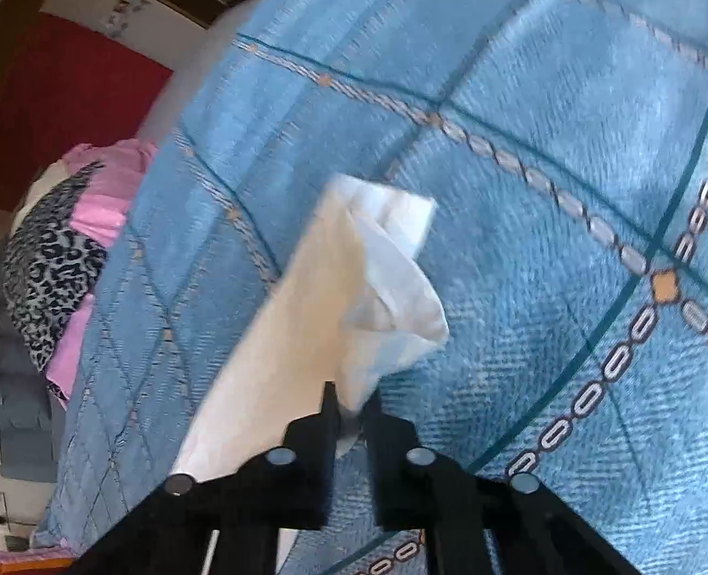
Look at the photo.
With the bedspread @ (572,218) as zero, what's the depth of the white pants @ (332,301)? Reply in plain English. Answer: It's 4.9 centimeters deeper.
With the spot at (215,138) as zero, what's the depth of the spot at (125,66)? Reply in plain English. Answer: It's 161.6 centimeters deeper.
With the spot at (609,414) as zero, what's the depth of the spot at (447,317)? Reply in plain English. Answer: It's 4.4 centimeters deeper.
